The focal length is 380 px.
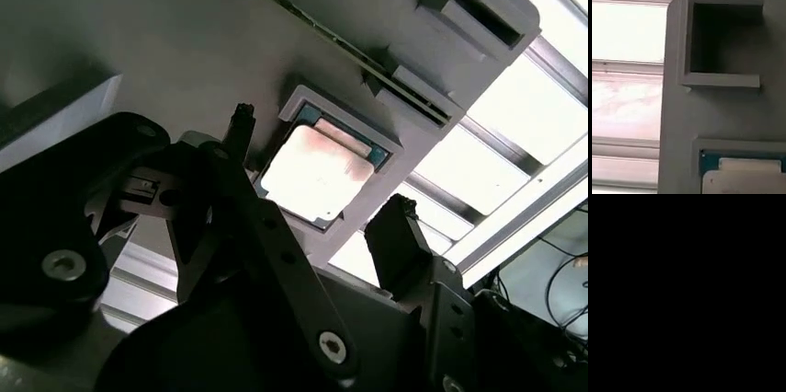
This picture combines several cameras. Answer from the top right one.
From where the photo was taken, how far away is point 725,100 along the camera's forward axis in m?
0.19

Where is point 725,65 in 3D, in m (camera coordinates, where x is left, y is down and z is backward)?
(-0.018, -0.016, -0.187)

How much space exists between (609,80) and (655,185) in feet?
0.19

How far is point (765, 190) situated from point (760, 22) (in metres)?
0.08

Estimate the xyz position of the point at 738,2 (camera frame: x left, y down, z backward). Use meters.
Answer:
(-0.020, -0.038, -0.150)

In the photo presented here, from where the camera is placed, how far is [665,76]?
7.58 inches

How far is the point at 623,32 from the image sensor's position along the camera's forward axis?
8.00 inches

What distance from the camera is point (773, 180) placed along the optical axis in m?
0.17

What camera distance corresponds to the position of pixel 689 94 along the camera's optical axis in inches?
7.47

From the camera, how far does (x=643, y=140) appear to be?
0.660 ft

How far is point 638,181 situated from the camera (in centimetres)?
20.1

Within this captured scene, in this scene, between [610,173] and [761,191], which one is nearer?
[761,191]

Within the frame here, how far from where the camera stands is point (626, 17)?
20.3 centimetres

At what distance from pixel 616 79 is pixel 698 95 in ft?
0.15

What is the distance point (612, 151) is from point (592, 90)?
0.03m

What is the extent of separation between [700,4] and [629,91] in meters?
0.07

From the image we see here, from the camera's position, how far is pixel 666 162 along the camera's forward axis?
0.19 meters

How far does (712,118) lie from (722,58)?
30mm

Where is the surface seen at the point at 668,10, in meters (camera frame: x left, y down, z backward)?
(0.010, -0.044, -0.194)
